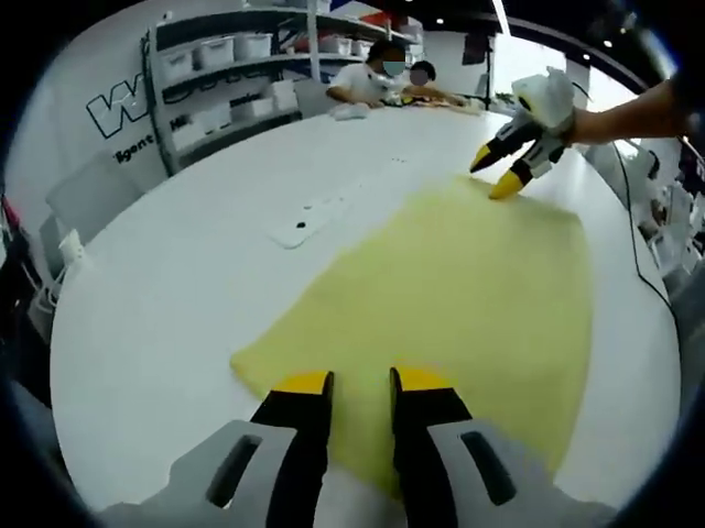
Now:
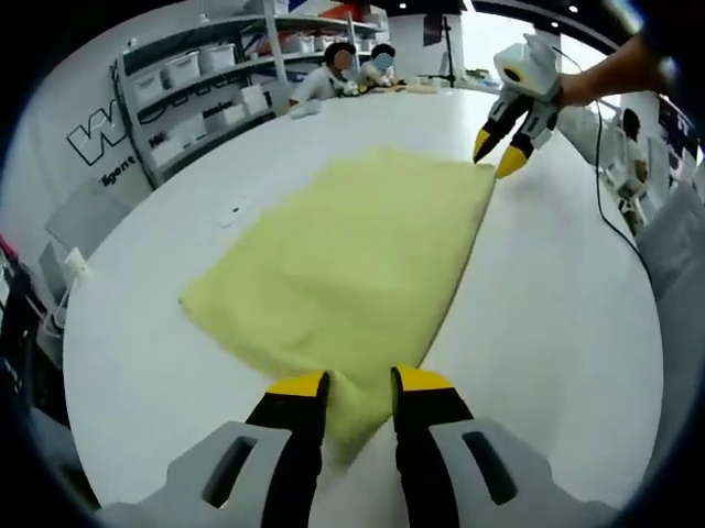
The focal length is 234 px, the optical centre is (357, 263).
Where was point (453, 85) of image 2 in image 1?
[488, 108]
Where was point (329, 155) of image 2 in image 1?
[407, 173]
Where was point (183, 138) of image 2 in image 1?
[206, 124]
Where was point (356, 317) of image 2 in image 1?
[515, 410]
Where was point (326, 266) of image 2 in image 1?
[470, 343]
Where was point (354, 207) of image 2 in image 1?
[472, 256]
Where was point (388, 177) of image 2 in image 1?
[492, 219]
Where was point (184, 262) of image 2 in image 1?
[224, 293]
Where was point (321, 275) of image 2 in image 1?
[467, 356]
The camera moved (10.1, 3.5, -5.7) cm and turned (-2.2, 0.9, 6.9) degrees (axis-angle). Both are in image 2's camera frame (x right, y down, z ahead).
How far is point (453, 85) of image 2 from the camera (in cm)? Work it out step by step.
In image 1: (488, 108)
Lens distortion: too large to triangulate
Estimated depth ≈ 152.3 cm
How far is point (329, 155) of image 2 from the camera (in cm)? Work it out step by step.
In image 1: (407, 173)
Lens distortion: too large to triangulate
Estimated depth ≈ 37.9 cm
